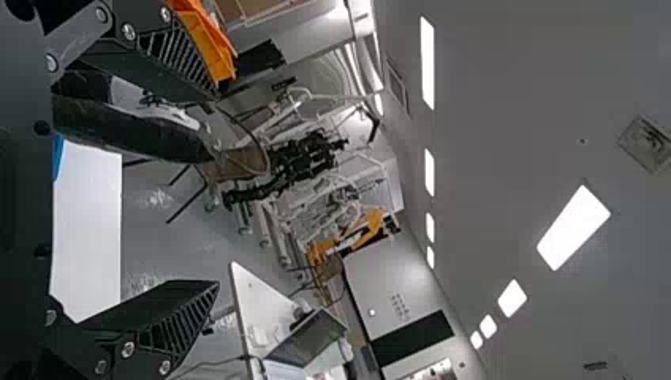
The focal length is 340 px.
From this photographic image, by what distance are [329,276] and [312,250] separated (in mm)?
1735

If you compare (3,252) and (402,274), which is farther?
(402,274)

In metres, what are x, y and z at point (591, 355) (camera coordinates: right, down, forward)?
(2.472, 1.654, 3.368)

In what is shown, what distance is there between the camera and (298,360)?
3.955 ft

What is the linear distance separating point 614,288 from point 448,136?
2.522 m

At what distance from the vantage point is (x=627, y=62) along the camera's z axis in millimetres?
1780

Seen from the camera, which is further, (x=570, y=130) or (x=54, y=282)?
(x=570, y=130)

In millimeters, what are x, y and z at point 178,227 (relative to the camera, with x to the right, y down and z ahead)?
(-1152, 275, 2422)

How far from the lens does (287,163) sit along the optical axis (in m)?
3.317

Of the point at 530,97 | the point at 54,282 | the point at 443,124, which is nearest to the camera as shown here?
the point at 54,282

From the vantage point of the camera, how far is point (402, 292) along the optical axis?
7037mm

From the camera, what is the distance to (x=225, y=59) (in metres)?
1.550

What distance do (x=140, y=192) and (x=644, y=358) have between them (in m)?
3.856

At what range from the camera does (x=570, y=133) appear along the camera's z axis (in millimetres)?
2387

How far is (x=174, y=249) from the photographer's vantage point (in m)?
2.246

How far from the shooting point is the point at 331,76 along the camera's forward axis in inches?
224.35

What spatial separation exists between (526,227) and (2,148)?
13.310 feet

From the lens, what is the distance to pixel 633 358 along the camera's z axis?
2.744 m

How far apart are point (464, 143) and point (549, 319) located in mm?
2255

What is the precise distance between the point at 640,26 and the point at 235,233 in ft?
10.771

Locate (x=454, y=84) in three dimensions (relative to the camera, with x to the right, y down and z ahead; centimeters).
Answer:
(126.3, -114.9, 379.6)

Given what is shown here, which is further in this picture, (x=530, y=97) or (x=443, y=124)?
(x=443, y=124)

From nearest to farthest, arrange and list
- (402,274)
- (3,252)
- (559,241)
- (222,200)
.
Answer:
(3,252), (559,241), (222,200), (402,274)
